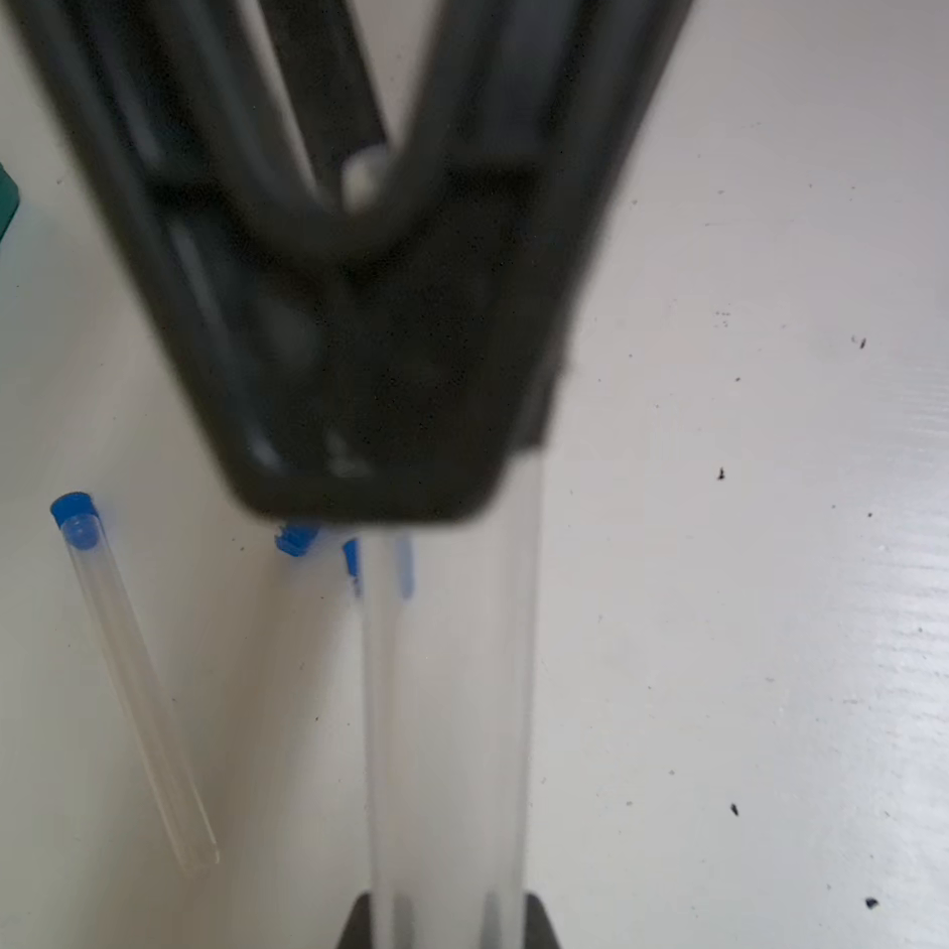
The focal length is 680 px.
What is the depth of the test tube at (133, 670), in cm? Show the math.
Actual size ≈ 15.9 cm
Endpoints: (69, 493), (205, 869)
Apparent size = √((205 - 69)² + (869 - 493)²) = 400 px
Distance from the camera = focal length · actual size / apparent size = 680 · 15.9 / 400 = 27.0 cm
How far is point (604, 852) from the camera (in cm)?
20.9
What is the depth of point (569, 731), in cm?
22.2
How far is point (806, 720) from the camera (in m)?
0.21
